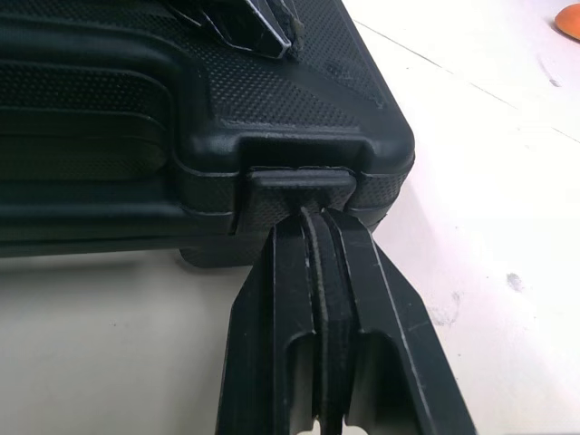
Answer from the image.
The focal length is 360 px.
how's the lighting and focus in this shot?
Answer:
it's fairly bright but a bit soft, with the pale surface at the right looking washed out.
How far does pixel (277, 180) lie from the point of view of this shot? No need to be exact. Tell me briefly.
Answer:
I'd say 84 mm.
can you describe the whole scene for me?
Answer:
a black plastic case with a textured lid and a handle lies on a whitish surface with a few smudges and a thin line on it. black gripper fingers come up from the bottom and meet the case's front near a latch. another dark object rests on top of the case, and part of something orange shows in the top right corner.
distance from camera to the corner latch at (300, 180)? No need to be exact. Tell me briefly.
Answer:
About 86 mm from the camera.
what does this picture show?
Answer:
a black gripper is reaching toward the latch on a black plastic carrying case that sits on a pale surface.
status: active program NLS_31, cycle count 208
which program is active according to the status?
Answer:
NLS_31
